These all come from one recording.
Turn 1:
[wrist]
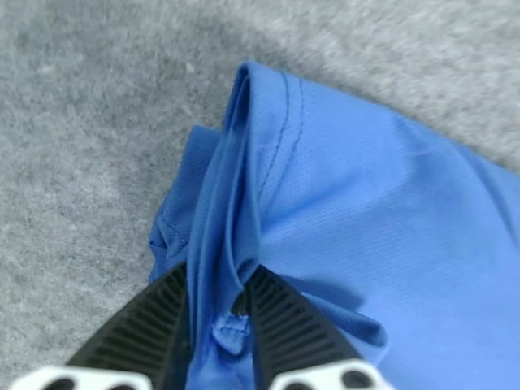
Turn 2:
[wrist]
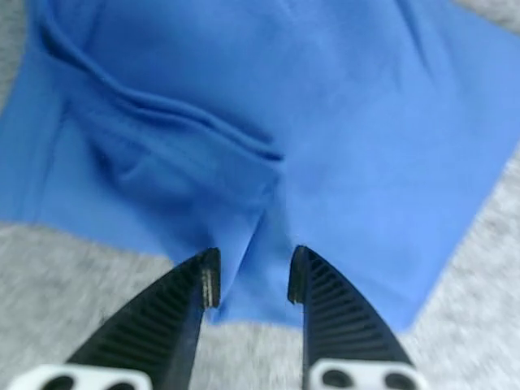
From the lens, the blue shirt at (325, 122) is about 14.3 cm away.
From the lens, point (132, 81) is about 14.1 cm away.
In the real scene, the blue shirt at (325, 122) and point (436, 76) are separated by 4.9 cm, point to point.
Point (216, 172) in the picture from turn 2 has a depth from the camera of 14.9 cm.
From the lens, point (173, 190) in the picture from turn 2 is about 15.1 cm away.
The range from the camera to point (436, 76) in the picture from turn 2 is 14.7 cm.
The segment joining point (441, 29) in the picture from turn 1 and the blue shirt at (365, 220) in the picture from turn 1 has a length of 8.4 cm.
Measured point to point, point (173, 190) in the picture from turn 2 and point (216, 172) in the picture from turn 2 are 1.9 cm apart.
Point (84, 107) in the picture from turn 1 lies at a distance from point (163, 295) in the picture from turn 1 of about 10.3 cm.
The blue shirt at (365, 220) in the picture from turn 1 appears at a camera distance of 14.8 cm.
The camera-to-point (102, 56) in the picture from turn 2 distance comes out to 14.1 cm.
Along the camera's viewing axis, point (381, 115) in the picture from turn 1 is 14.2 cm out.
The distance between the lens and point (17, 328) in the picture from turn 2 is 20.0 cm.
